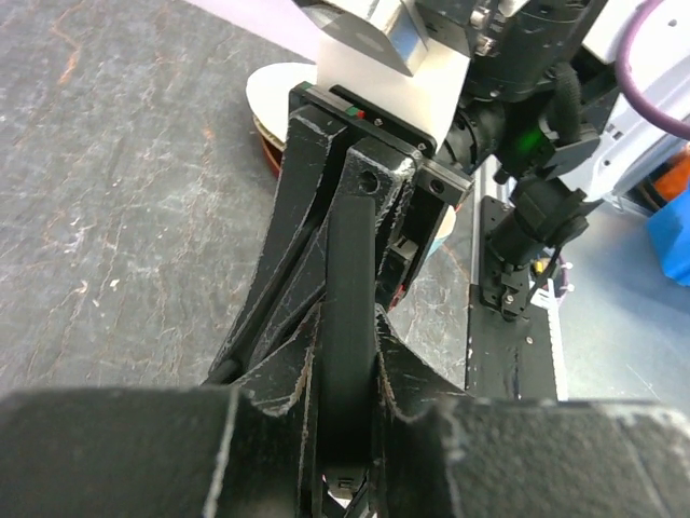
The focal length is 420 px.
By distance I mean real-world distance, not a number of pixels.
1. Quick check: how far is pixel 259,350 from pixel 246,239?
approximately 28.6 centimeters
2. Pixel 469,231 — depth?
approximately 58.4 centimeters
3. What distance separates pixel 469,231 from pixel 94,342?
approximately 45.8 centimeters
